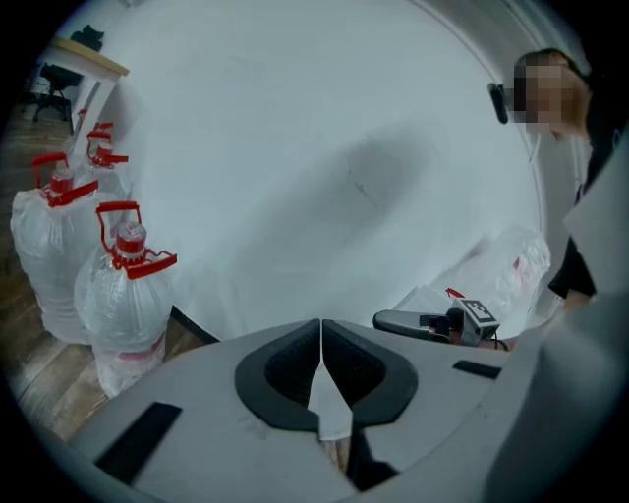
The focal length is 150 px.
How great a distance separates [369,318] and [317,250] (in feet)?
1.184

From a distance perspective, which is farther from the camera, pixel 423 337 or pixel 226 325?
pixel 226 325

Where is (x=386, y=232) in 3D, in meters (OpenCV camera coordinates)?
(0.227, -0.061, 0.445)

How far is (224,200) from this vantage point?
1.208 ft

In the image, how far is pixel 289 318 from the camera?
50.8 cm

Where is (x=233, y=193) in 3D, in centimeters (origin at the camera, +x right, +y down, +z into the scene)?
(-22.7, -16.2, 36.6)

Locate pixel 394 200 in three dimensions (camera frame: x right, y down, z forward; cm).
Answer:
(24.7, -15.8, 41.9)

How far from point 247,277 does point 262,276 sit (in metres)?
0.053

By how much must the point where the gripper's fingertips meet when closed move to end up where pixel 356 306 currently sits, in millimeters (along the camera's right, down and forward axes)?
(142, 149, 409)

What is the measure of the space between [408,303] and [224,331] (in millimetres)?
723

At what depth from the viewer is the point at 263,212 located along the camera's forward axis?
0.394 metres

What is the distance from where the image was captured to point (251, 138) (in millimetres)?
324

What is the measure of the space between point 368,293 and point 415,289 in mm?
185

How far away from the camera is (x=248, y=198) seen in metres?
0.377

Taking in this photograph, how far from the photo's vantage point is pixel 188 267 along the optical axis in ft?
1.347

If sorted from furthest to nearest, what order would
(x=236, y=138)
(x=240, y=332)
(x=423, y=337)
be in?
(x=240, y=332)
(x=236, y=138)
(x=423, y=337)

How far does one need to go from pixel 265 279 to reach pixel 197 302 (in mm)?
300

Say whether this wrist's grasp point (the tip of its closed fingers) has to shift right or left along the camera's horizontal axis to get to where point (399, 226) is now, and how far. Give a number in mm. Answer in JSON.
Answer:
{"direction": "right", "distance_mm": 265}

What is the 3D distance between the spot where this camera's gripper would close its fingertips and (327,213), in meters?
0.346

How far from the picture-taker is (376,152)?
1.227 feet

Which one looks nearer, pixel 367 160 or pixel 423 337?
pixel 423 337

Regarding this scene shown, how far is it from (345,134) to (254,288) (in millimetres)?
549

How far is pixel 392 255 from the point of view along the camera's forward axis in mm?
469

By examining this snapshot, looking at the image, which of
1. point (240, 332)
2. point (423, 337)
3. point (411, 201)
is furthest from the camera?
point (240, 332)

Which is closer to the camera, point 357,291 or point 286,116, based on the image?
point 286,116

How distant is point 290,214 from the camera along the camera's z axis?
40.5 cm

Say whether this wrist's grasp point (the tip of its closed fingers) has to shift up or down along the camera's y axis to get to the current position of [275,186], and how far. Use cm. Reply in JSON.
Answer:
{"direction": "up", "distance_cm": 23.1}
